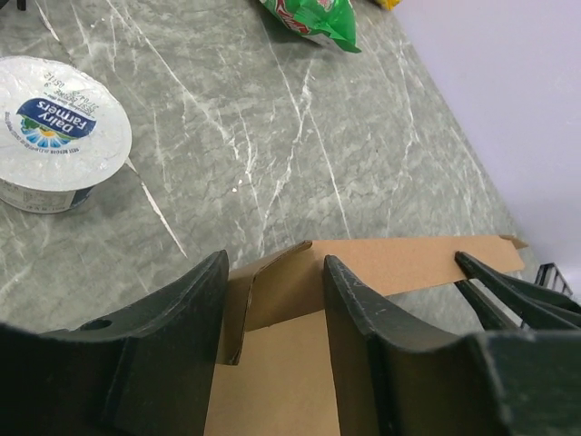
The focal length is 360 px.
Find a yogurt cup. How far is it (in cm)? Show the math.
Position in the image: (65, 131)
Edges: (65, 64), (65, 210)
Apparent size = 210 - 64 = 146 px
Physical size ≈ 7.8 cm
Distance from the camera = focal length × physical size / apparent size = 360 × 7.8 / 146 = 19.2 cm
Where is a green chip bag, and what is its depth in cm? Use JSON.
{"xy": [323, 22], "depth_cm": 38.6}
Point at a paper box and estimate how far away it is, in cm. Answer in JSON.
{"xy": [277, 392], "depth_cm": 26.2}
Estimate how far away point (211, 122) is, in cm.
31.3
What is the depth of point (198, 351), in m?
0.103
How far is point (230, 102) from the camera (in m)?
0.334
